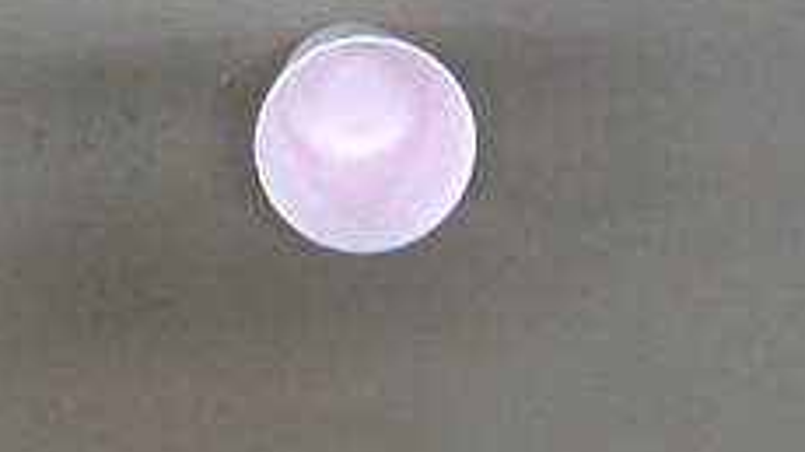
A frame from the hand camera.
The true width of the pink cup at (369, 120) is 0.083 m.
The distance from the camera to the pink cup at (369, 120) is 0.533 m.
